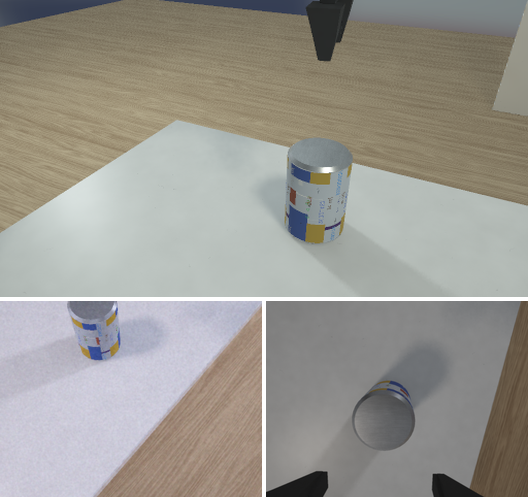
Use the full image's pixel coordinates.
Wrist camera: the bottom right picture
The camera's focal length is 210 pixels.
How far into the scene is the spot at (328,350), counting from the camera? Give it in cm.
around 33.0 cm
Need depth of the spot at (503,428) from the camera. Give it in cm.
around 109.8 cm
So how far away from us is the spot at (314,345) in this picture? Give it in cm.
around 32.9 cm
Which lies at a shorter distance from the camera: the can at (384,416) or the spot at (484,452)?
the can at (384,416)
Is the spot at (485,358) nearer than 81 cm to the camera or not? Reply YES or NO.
YES
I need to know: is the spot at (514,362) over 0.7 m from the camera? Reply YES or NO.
YES
